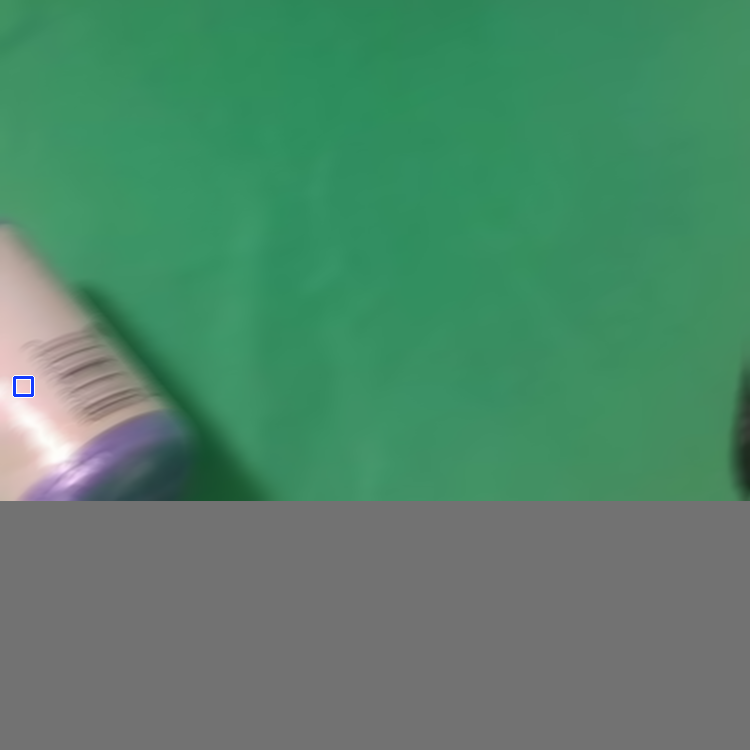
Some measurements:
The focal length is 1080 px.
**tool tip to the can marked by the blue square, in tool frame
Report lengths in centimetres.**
left by 7.7; down by 13.6; forward by 17.5

